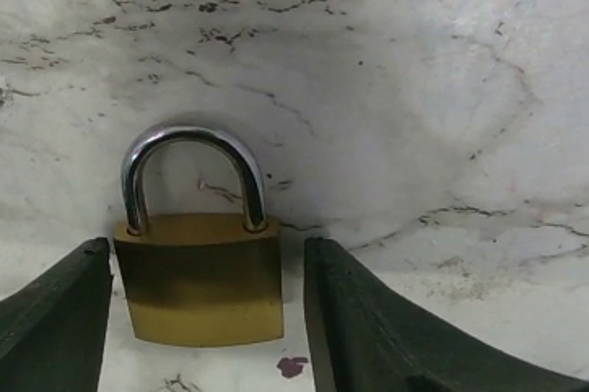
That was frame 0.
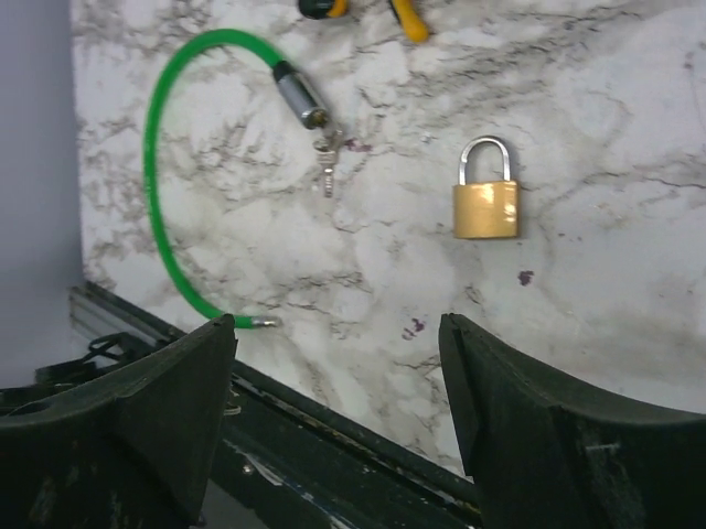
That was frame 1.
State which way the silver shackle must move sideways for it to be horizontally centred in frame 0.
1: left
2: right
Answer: 2
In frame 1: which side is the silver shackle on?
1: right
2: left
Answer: 1
